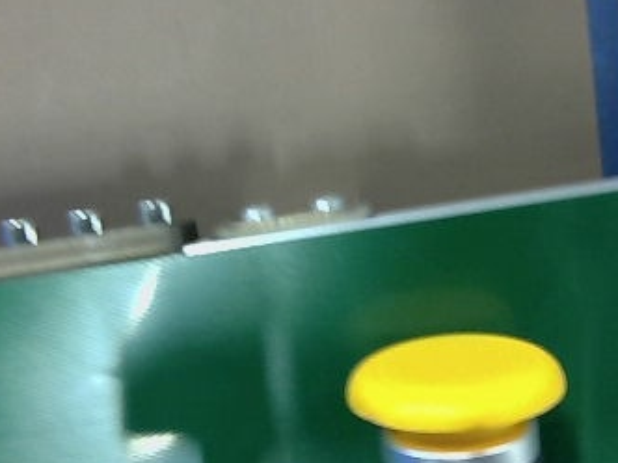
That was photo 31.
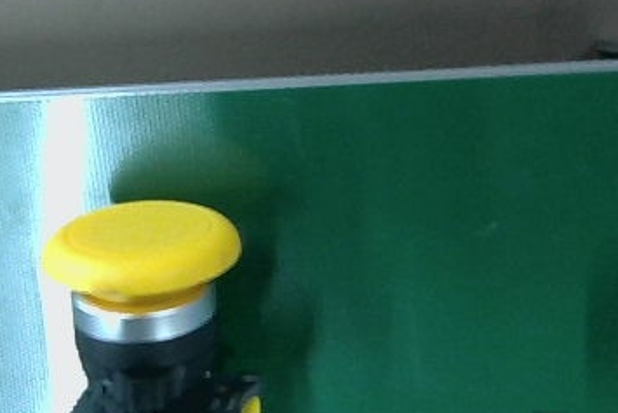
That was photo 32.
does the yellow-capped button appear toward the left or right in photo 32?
left
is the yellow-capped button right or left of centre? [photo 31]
right
